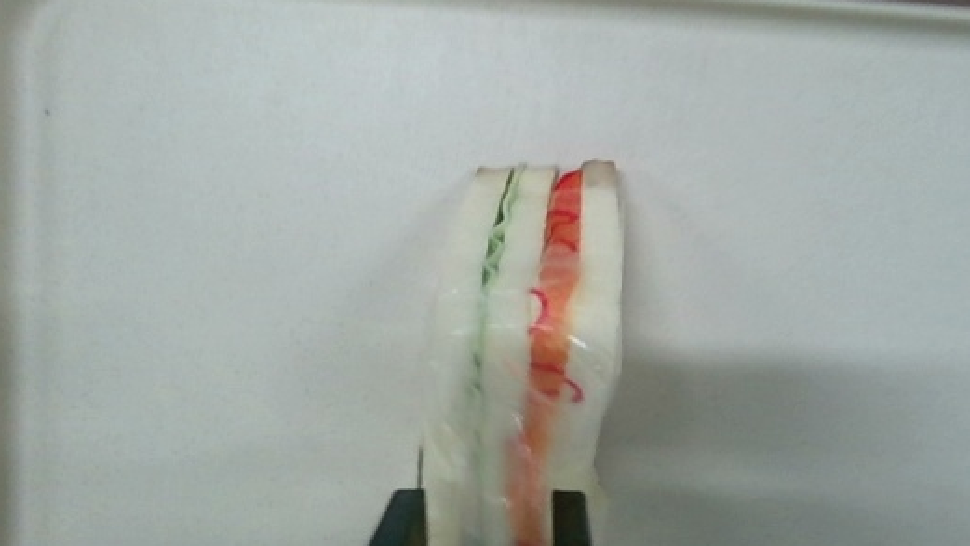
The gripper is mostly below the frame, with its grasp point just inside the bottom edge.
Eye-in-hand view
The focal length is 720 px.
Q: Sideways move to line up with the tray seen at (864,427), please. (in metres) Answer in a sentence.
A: Measured left/right from the fingertips, the tray sits 0.121 m to the right.
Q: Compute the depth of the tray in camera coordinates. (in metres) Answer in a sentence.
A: The estimated depth of the tray from the camera is 0.244 m.
